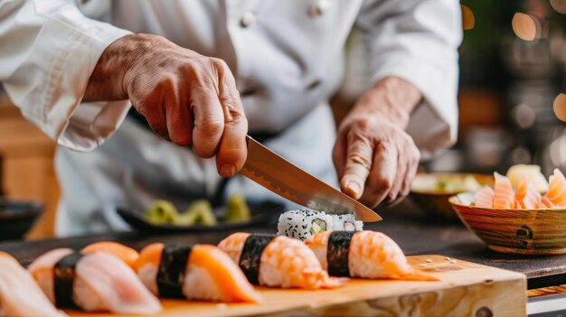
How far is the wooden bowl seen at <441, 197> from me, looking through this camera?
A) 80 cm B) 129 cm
B
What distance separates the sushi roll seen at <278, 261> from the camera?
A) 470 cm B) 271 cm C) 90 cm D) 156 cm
C
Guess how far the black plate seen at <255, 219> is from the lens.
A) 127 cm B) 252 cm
A
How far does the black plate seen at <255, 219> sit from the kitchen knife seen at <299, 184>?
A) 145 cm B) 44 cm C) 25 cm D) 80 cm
C
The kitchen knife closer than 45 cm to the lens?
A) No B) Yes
A
